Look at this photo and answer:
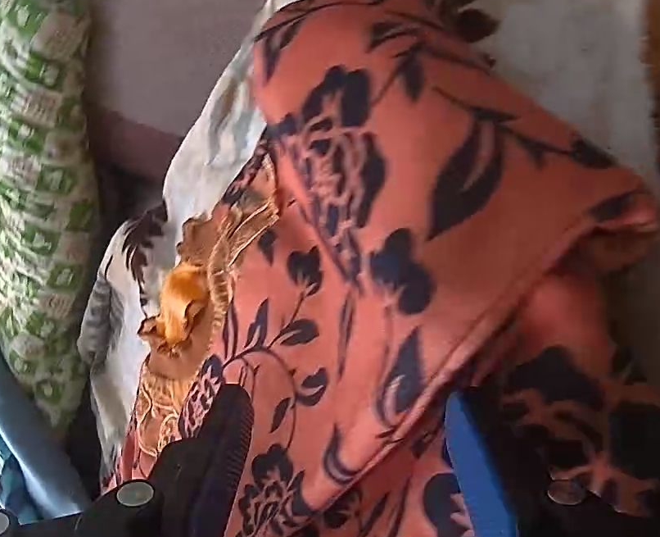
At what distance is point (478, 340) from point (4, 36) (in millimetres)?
478

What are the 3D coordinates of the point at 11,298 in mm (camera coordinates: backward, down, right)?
(-535, 38, -393)

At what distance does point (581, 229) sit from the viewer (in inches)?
3.69

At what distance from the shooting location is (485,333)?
104 mm

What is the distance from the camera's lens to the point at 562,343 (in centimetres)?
9.9

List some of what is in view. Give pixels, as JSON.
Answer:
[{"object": "folded sleeve", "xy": [456, 194]}]

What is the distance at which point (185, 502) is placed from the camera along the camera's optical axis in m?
0.08

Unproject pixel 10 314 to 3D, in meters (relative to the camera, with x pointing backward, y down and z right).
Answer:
(-0.538, 0.058, -0.399)

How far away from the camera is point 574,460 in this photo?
92 mm

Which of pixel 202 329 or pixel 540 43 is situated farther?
pixel 202 329

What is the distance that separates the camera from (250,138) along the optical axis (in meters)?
0.34

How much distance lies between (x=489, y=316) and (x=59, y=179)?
1.572 ft

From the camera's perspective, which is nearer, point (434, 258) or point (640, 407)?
point (640, 407)

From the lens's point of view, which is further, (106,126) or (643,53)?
(106,126)

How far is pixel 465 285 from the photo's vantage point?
0.360 ft

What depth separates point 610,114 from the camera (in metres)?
0.13

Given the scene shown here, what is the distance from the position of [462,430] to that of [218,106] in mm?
358

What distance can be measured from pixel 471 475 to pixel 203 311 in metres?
0.25
